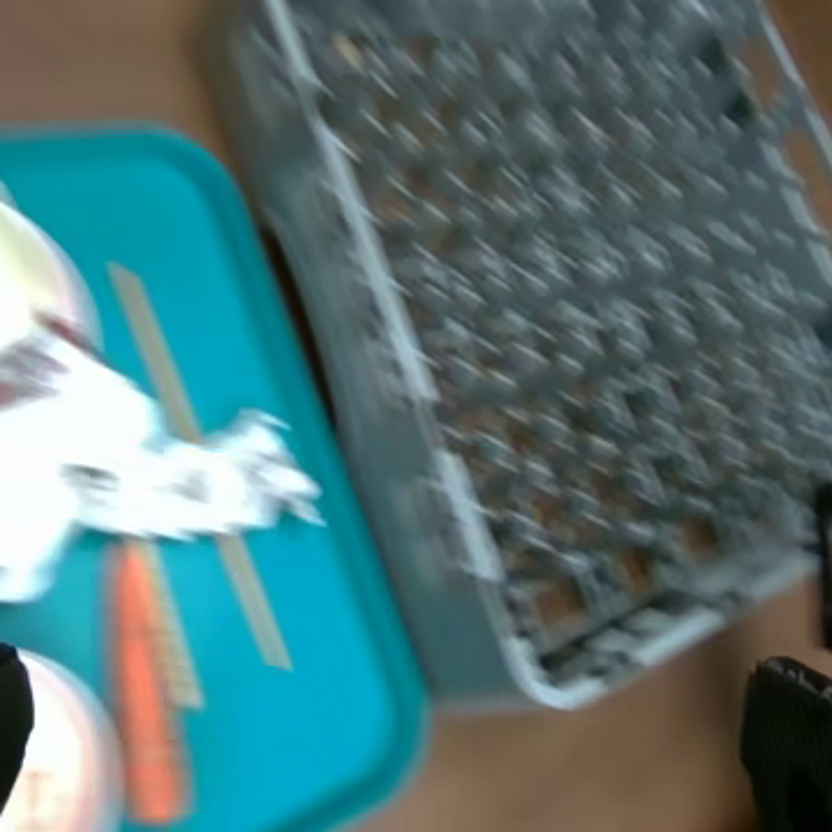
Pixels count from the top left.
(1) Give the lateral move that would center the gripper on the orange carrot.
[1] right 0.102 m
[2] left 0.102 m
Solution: [2]
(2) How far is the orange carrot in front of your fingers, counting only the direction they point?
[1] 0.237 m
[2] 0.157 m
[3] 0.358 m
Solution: [2]
